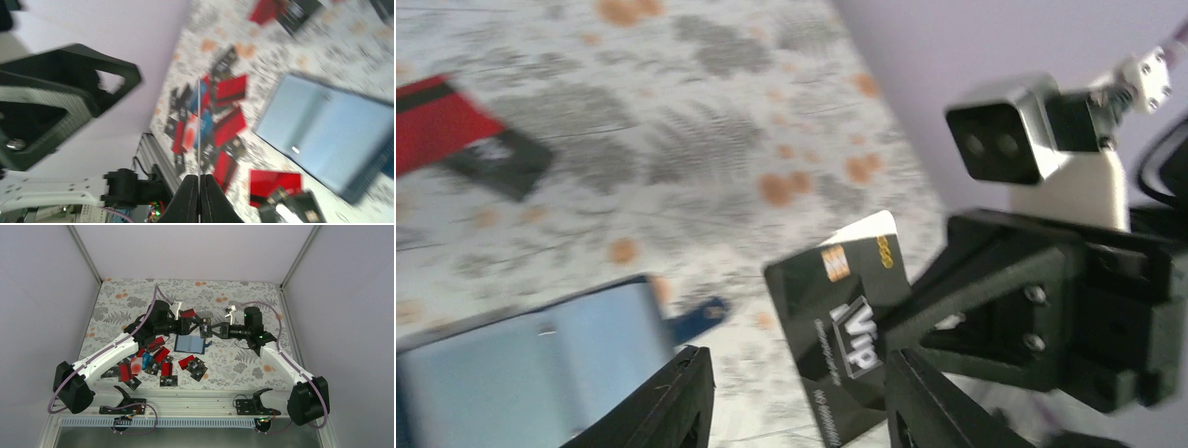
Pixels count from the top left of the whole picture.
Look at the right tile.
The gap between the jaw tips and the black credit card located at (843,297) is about 0.059 meters.
